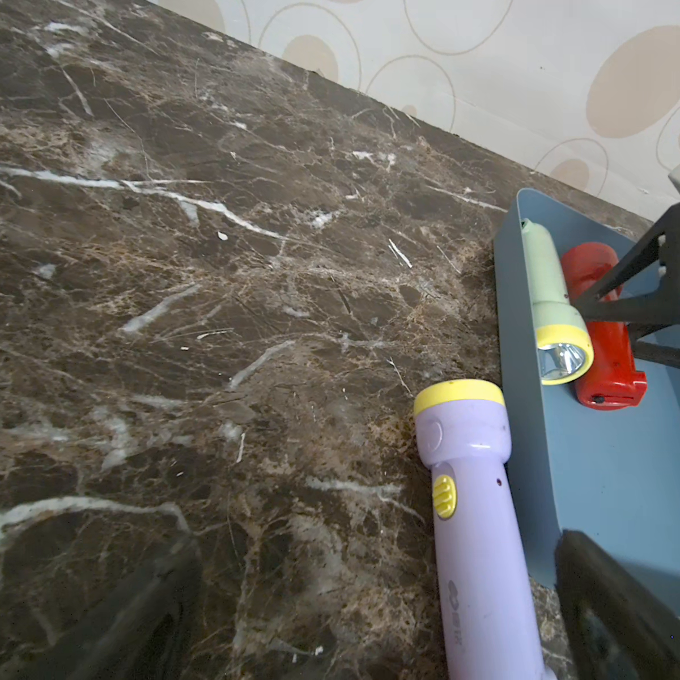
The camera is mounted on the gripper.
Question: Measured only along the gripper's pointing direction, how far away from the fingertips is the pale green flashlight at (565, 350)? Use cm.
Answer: 14.3cm

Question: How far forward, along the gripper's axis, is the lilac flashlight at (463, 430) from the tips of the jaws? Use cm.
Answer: 7.3cm

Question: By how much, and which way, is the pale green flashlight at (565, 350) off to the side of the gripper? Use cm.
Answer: 11.5cm to the right

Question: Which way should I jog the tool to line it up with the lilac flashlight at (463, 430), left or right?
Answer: right

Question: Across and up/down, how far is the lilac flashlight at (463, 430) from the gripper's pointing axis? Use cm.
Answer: 3.8cm to the right, 2.3cm down

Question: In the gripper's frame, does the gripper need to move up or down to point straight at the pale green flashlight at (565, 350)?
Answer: down

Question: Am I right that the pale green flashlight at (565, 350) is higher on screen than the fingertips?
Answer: yes

